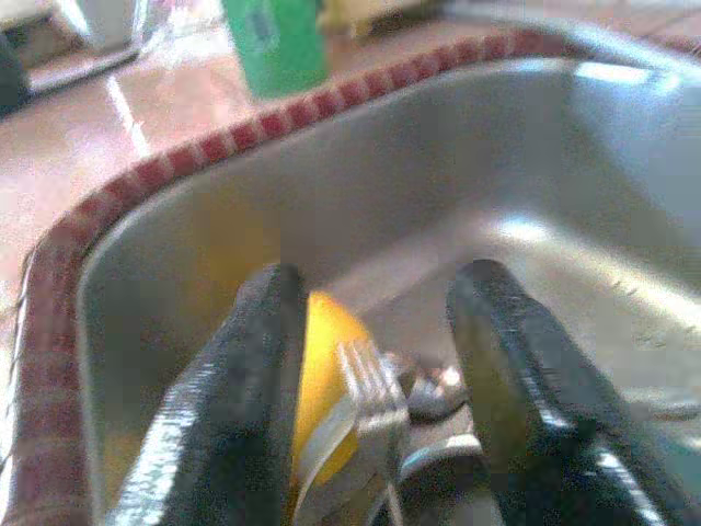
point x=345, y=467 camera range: 19.1 centimeters.
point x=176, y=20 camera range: 45.2 centimeters.
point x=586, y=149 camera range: 27.9 centimeters.
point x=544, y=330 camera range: 7.0 centimeters.
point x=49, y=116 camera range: 34.0 centimeters.
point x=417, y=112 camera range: 30.4 centimeters.
